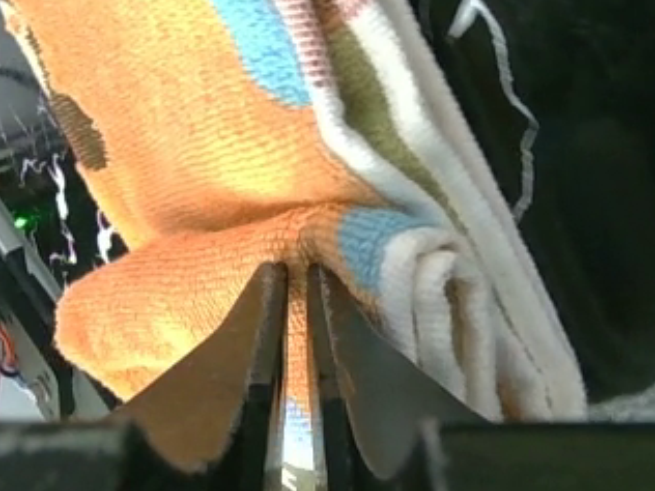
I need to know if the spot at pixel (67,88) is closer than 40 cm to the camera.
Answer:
yes
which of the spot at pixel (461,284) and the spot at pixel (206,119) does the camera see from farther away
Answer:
The spot at pixel (206,119) is the more distant one.
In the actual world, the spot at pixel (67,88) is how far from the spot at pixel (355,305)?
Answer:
roughly 12.1 cm
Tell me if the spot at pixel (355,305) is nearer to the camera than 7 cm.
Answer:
no
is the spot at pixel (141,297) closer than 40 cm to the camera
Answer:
yes
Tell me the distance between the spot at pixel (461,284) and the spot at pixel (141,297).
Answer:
approx 8.4 cm
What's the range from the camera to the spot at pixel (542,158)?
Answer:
I'd say 12.5 cm.
